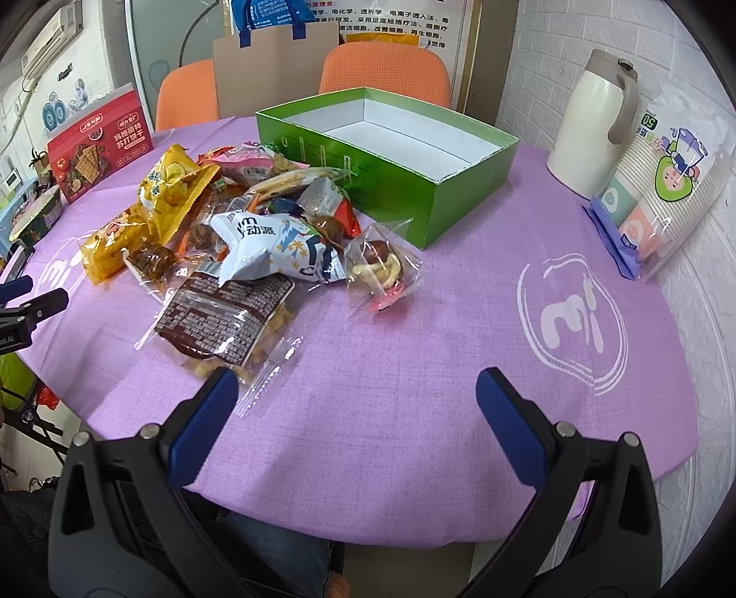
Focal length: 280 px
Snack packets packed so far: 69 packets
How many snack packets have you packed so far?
I have packed 69 packets so far.

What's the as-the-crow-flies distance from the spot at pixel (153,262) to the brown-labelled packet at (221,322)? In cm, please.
I'd say 11 centimetres.

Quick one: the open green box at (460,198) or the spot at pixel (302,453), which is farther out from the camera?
Farther: the open green box at (460,198)

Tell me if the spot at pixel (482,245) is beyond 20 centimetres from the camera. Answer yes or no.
yes

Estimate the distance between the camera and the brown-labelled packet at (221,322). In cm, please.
It's 16 centimetres away.

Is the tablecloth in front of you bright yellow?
No, the tablecloth is purple.

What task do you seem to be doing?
Probably packing snacks into a box

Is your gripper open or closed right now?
Wide open

